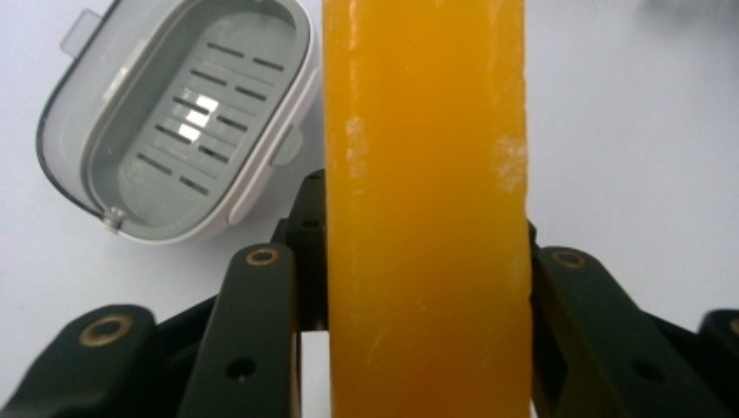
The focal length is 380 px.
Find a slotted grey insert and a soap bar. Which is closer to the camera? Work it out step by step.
Slotted grey insert: at (180, 129), depth ~ 18.0 cm
Soap bar: at (427, 235), depth ~ 6.9 cm
Comparison: 6.9 < 18.0
Closer to the camera: soap bar
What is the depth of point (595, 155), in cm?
20.9
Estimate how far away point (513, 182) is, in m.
0.071
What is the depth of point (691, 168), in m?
0.208
